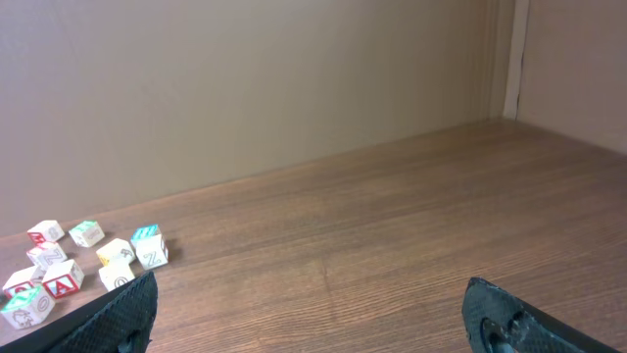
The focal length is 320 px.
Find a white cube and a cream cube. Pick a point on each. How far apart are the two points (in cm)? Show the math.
White cube: at (85, 233), depth ≈ 49.0 cm
Cream cube: at (116, 251), depth ≈ 41.7 cm
Gap in the image plane ≈ 9.3 cm
Depth gap = 49.0 − 41.7 = 7.3 cm
Straight-line distance = √(gap in the image plane² + depth gap²) = √(9.3² + 7.3²) = 11.8 cm
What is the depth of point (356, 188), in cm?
51.7
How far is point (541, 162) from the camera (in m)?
0.495
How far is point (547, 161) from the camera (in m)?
0.494
